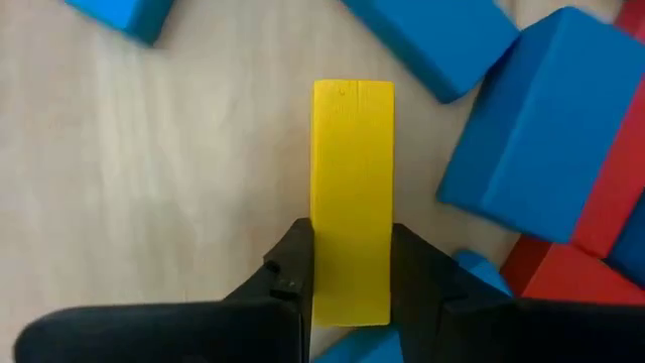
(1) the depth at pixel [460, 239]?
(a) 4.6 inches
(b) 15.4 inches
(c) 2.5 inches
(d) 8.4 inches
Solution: a
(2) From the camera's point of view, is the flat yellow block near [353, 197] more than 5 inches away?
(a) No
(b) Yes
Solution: a
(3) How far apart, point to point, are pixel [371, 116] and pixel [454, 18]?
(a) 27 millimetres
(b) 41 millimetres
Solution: b
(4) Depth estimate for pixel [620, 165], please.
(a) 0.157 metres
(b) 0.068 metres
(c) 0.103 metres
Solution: c
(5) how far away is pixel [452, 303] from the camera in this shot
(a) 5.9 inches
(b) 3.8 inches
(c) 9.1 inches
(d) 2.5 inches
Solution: d
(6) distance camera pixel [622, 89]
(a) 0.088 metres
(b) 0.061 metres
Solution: a
